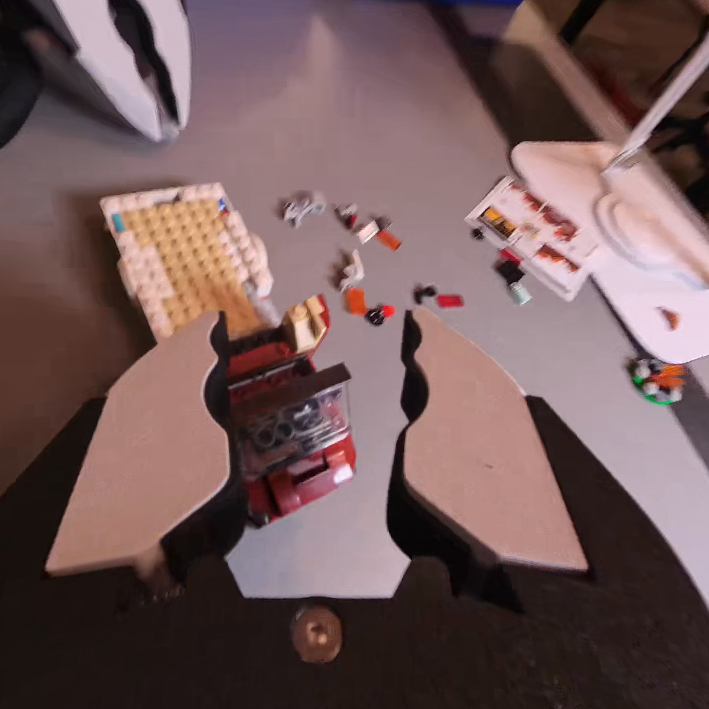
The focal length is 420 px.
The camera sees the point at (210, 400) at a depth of 9.3 cm.
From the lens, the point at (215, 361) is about 9.9 cm away.
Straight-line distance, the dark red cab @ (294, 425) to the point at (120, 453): 8.3 cm.
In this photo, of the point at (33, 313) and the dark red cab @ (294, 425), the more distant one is the point at (33, 313).
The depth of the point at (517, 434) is 8.6 cm.
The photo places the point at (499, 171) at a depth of 37.1 cm.
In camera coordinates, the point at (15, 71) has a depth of 22.0 cm.
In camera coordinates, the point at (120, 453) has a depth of 7.5 cm.
